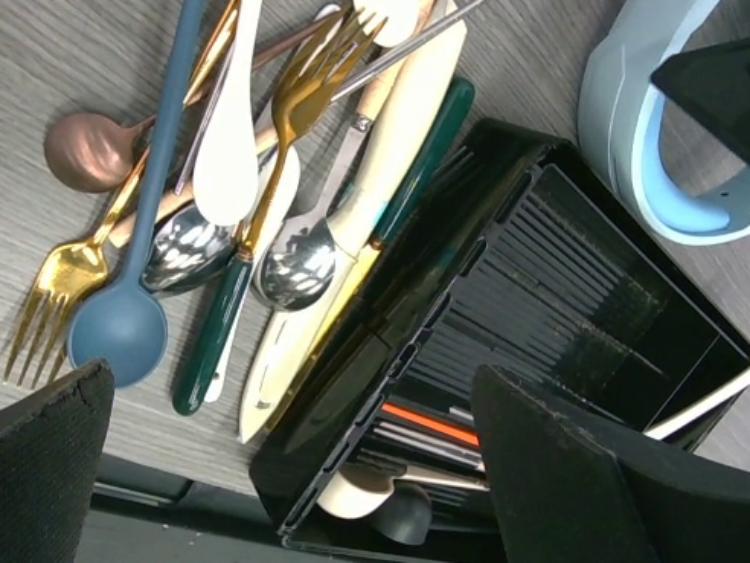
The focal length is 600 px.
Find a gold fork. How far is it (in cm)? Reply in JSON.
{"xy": [73, 270], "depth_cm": 23.1}
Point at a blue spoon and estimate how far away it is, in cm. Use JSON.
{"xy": [118, 327], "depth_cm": 24.2}
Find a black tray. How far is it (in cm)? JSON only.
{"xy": [520, 270], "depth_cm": 34.4}
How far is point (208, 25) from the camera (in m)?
0.21
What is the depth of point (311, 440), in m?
0.29
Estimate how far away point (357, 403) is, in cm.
27.3
